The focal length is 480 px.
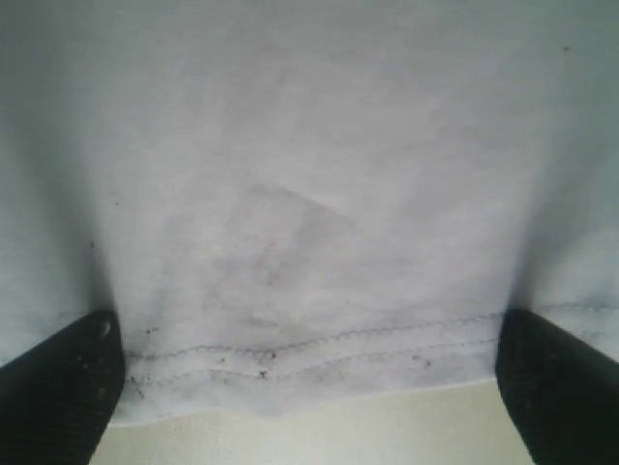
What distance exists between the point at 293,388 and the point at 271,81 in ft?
0.254

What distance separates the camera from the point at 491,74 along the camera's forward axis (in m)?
0.100

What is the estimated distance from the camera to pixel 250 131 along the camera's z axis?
103 millimetres

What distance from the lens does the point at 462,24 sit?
0.317 feet

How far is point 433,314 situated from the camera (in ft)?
0.388

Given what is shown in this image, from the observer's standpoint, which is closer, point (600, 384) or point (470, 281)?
point (600, 384)

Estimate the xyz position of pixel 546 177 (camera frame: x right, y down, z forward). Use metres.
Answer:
(0.053, -0.008, 0.107)

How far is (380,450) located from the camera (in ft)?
0.442

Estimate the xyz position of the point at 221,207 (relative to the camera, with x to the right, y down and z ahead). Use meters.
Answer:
(-0.020, -0.001, 0.109)

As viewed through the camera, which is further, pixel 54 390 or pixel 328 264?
pixel 328 264

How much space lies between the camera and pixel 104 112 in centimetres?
10.2

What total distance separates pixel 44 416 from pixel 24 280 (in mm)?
40

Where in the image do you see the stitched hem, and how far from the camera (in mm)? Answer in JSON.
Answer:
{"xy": [309, 359], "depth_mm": 122}

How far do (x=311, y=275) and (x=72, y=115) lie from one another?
2.49 inches

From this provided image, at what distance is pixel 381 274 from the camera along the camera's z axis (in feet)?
0.376

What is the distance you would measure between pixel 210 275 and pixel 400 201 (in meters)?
0.048

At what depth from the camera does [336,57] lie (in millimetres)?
98

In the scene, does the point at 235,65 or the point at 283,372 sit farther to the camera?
the point at 283,372
